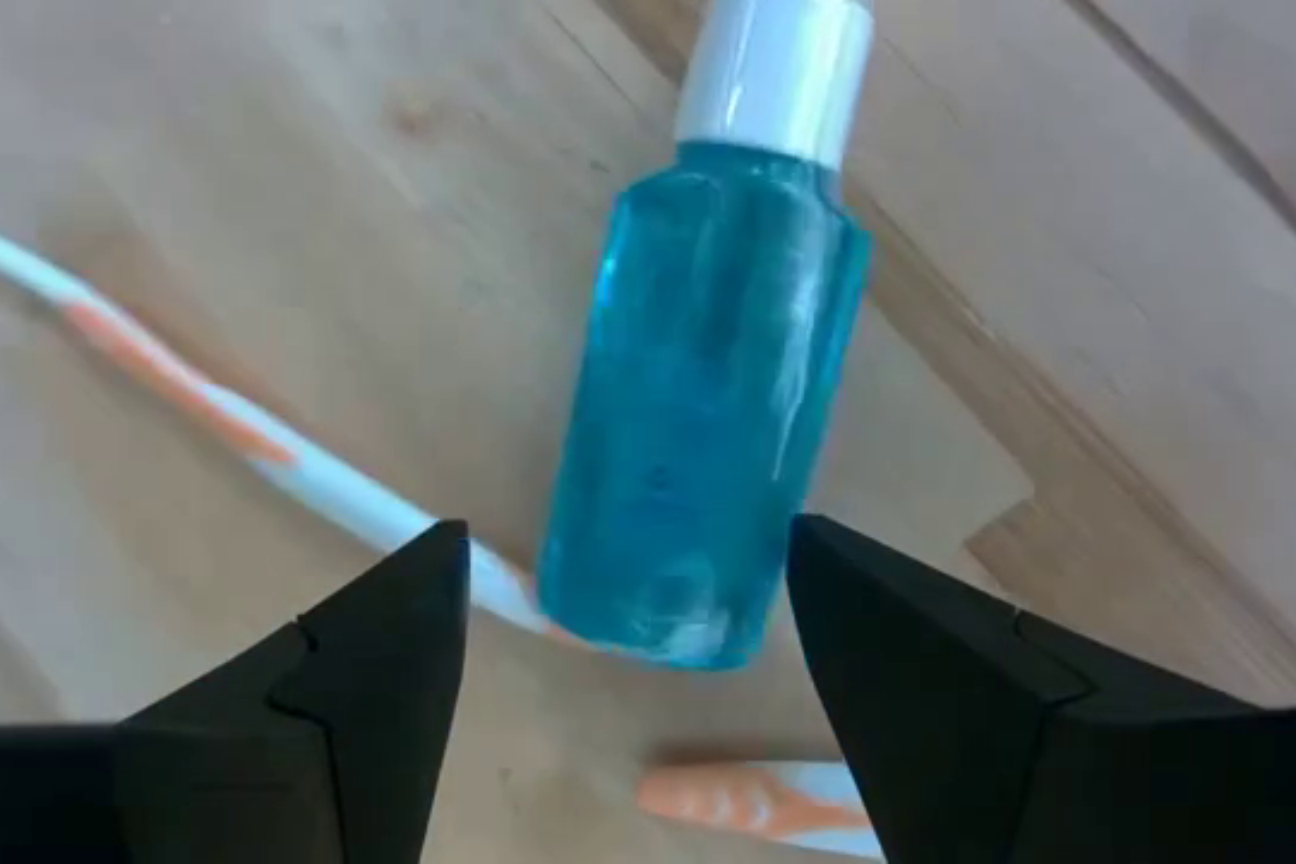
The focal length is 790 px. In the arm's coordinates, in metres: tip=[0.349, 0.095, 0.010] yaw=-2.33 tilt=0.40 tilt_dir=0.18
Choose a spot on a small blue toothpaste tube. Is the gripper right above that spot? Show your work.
Small blue toothpaste tube: at (699, 382)
Spot straight below the gripper: (644, 556)
Error right in the image ~ 0.008 m
Error up in the image ~ 0.024 m
Image right, in the arm's axes = (cos(yaw), sin(yaw)) = (cos(-2.33), sin(-2.33)) = (-0.688, -0.725)
Image up, in the arm's axes = (-sin(yaw), cos(yaw)) = (0.725, -0.688)
Move = error right * image right + error up * image up = 0.008 * (-0.688, -0.725) + 0.024 * (0.725, -0.688) = (0.012, -0.022) m
Goal = tip + move = (0.349, 0.095) + (0.012, -0.022) = (0.361, 0.073) m
Distance to move = sqrt(0.012**2 + (-0.022)**2) = 0.025 m
Lined up (within 0.02 m)? 0.025 >= 0.02, so no
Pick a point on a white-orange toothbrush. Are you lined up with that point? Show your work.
White-orange toothbrush: at (190, 397)
Spot straight below the gripper: (644, 556)
Error right in the image ~ -0.089 m
Error up in the image ~ 0.019 m
Image right, in the arm's axes = (cos(yaw), sin(yaw)) = (cos(-2.33), sin(-2.33)) = (-0.688, -0.725)
Image up, in the arm's axes = (-sin(yaw), cos(yaw)) = (0.725, -0.688)
Move = error right * image right + error up * image up = -0.089 * (-0.688, -0.725) + 0.019 * (0.725, -0.688) = (0.075, 0.051) m
Goal = tip + move = (0.349, 0.095) + (0.075, 0.051) = (0.424, 0.146) m
Distance to move = sqrt(0.075**2 + 0.051**2) = 0.091 m
Lined up (within 0.02 m)? 0.091 >= 0.02, so no
